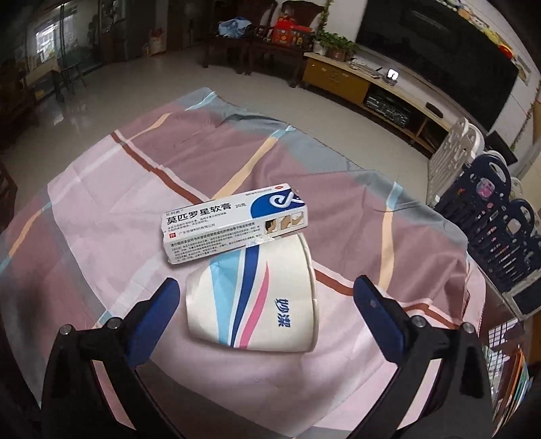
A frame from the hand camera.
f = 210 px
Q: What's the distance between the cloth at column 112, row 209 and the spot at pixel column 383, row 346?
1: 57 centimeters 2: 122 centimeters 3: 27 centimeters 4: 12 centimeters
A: 3
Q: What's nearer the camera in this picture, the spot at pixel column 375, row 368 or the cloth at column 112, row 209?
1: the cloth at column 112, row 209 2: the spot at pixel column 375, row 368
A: 2
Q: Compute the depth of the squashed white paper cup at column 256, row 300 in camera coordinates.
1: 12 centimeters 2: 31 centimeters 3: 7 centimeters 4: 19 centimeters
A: 1
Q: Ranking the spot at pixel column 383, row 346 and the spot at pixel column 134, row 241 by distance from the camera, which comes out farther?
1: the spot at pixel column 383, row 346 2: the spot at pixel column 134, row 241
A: 2
